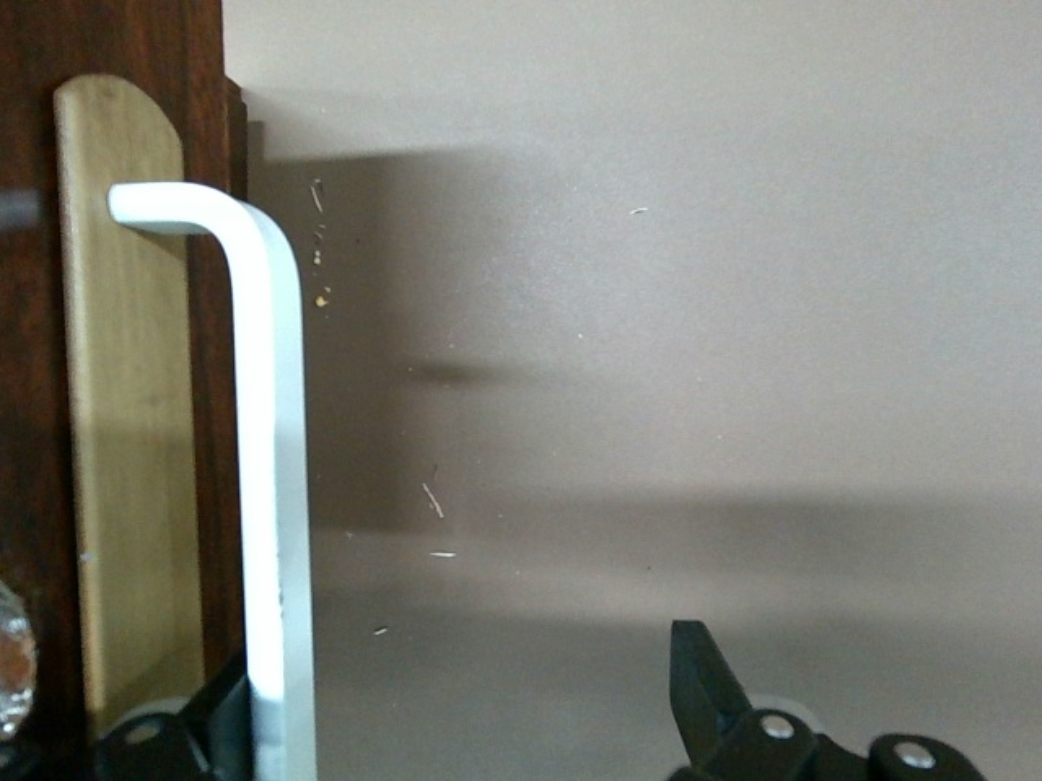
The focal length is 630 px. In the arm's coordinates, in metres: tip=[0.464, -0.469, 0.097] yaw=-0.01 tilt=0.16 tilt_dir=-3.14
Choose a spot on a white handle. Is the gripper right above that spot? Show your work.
White handle: pixel (160, 207)
Where the gripper would land: (542, 521)
Error right in the image ≈ -0.053 m
Error up in the image ≈ 0.104 m
Image right, in the arm's axes = (cos(yaw), sin(yaw)) = (cos(-0.01), sin(-0.01)) = (1.000, -0.010)
Image up, in the arm's axes = (-sin(yaw), cos(yaw)) = (0.010, 1.000)
Move = error right · image right + error up · image up = -0.053 · (1.000, -0.010) + 0.104 · (0.010, 1.000) = (-0.052, 0.105) m
New position = tip + move = (0.464, -0.469) + (-0.052, 0.105) = (0.412, -0.364) m
Length of the move = √((-0.052)² + 0.105²) = 0.117 m
Lined up (within 0.02 m)? 0.117 ≥ 0.02, so no
